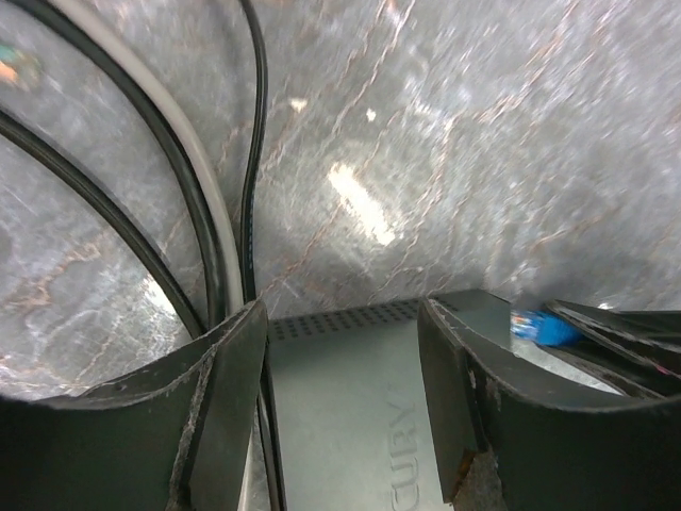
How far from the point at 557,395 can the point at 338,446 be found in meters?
0.108

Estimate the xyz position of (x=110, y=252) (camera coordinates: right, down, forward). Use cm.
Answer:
(-8.5, -0.1, 14.8)

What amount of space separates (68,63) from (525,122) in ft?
0.578

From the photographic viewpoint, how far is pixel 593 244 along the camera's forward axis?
0.205 meters

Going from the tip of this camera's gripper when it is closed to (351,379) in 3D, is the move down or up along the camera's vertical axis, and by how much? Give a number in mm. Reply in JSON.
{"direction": "down", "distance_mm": 27}

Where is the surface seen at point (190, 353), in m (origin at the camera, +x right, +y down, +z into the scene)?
(-0.036, 0.022, 0.095)

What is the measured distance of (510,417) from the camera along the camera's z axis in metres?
0.065

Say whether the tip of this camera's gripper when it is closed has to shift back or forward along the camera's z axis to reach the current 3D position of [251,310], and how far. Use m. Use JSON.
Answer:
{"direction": "back", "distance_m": 0.019}

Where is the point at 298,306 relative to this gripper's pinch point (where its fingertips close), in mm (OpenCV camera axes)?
(-18, 1, 22)

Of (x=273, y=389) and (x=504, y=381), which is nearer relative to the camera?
(x=504, y=381)

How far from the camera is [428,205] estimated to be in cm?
17.8

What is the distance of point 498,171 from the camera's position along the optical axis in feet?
0.603

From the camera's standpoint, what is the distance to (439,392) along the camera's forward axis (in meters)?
0.113

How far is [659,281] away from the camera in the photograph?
22.2 centimetres

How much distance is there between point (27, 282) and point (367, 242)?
124mm

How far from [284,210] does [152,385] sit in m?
0.097

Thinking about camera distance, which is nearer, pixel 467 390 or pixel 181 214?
pixel 467 390

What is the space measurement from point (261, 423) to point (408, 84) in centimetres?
14.7

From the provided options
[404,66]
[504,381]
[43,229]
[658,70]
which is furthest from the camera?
[658,70]

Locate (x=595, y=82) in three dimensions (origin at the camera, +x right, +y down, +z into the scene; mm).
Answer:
(114, -80, 189)

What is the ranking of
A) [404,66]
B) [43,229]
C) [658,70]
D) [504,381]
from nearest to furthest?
[504,381], [43,229], [404,66], [658,70]

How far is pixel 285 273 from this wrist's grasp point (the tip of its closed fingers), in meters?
0.031

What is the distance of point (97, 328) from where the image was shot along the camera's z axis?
15.2cm

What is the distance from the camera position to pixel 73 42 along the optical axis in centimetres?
13.3

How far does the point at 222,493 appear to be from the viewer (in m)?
0.096

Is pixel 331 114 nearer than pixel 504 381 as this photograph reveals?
No

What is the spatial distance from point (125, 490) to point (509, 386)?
0.062m
